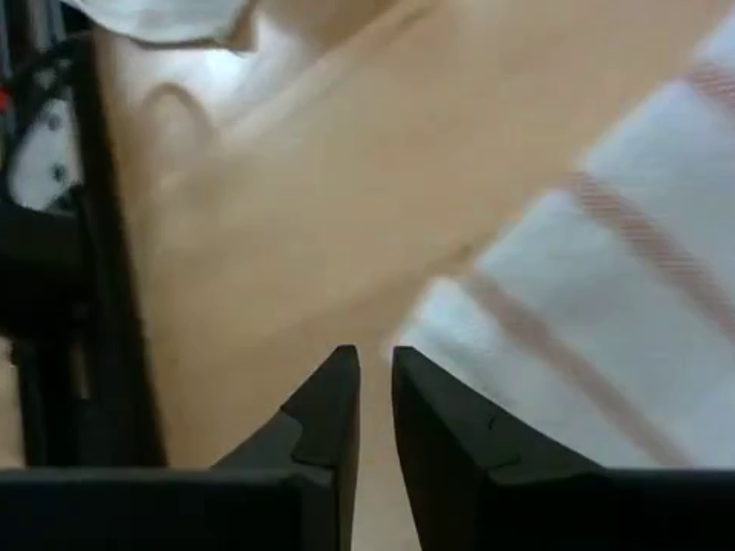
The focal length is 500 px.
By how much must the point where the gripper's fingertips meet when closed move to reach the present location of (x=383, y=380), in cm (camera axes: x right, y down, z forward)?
(0.3, 1.4, 5.4)

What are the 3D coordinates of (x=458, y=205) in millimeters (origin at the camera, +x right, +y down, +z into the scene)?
(28, -22, 160)

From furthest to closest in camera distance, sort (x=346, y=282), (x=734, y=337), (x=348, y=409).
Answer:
(x=346, y=282) > (x=734, y=337) > (x=348, y=409)

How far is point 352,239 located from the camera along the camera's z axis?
17.6 centimetres

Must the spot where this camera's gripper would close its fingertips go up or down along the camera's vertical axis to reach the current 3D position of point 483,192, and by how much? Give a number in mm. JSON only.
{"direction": "up", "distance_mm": 46}

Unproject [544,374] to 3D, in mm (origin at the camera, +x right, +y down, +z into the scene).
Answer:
(49, 28, 142)

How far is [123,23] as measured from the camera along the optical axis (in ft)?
0.821

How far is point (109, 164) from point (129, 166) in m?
0.012

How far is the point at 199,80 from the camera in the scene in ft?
0.736

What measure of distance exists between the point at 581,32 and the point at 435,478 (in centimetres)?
13.6

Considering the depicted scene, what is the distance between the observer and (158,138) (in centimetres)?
23.3

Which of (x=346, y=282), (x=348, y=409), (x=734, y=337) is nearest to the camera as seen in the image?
(x=348, y=409)

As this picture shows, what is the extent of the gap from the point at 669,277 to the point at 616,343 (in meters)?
0.021

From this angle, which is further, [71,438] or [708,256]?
[71,438]

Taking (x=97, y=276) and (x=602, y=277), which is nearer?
(x=602, y=277)

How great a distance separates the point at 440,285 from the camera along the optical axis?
15.9cm

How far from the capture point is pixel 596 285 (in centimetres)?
13.9

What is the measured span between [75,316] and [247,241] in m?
0.085

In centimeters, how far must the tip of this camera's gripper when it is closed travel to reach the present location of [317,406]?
3.7

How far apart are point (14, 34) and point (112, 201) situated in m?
0.155

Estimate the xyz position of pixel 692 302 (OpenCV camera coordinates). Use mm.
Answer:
(81, 7, 129)

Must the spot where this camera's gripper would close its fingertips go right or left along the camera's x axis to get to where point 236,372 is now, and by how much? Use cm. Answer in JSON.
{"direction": "left", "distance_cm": 5.4}

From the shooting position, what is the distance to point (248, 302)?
19.4 centimetres

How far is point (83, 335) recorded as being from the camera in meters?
0.214

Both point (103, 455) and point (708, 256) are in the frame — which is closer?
point (708, 256)

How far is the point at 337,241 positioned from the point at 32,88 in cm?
20.0

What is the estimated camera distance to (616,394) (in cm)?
13.3
